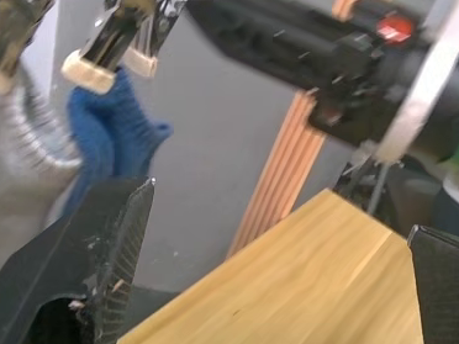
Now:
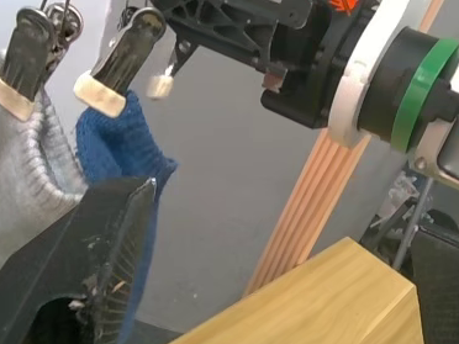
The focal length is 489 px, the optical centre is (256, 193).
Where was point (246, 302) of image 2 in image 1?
[235, 259]
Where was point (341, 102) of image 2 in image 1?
moved
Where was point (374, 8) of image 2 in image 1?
moved
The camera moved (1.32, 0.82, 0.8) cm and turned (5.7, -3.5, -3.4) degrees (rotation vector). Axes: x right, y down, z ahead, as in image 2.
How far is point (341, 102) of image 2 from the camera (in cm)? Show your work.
Same point in image 1: it moved, so can't triangulate
Depth by eye ≈ 17.7 cm
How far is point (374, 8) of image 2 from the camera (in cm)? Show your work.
Same point in image 1: it moved, so can't triangulate
Depth by eye ≈ 18.0 cm
